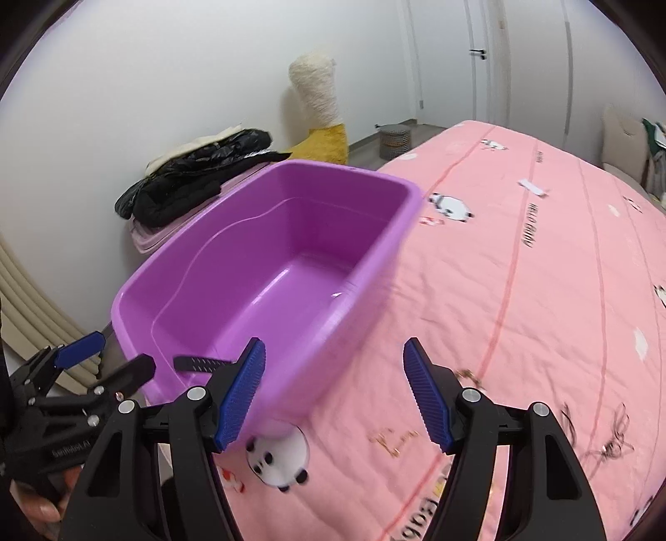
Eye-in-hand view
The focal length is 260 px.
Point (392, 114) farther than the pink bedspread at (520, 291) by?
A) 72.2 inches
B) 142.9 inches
A) 72.2 inches
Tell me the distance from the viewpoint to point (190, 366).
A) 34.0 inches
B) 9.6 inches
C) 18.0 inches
B) 9.6 inches
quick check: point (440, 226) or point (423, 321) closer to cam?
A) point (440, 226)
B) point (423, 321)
B) point (423, 321)
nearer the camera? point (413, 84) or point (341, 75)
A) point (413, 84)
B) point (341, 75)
B) point (341, 75)
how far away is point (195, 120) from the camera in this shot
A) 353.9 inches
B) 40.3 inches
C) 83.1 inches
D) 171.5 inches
B) 40.3 inches
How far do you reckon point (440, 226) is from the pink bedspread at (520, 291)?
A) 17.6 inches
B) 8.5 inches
B) 8.5 inches
